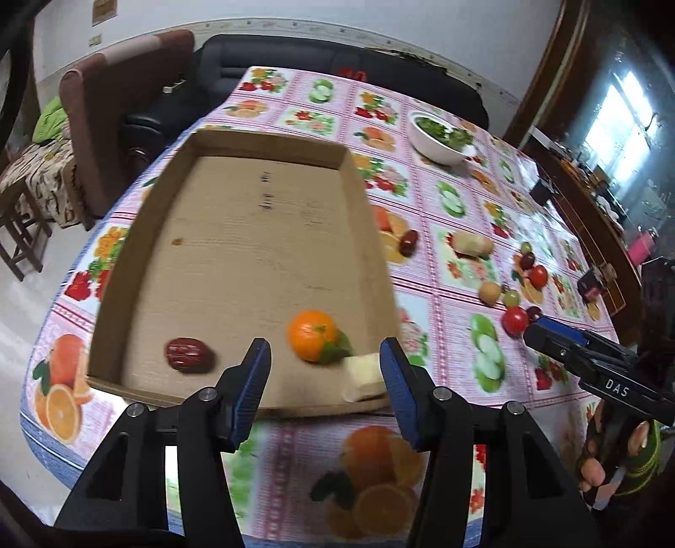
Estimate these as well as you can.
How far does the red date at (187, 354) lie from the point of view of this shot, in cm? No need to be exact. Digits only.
14

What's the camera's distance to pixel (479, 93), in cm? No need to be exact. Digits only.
114

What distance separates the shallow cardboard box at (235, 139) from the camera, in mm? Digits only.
280

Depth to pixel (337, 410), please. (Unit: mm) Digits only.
131

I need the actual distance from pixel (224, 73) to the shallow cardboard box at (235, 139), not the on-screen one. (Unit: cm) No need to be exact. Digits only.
134

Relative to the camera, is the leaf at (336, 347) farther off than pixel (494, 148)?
no

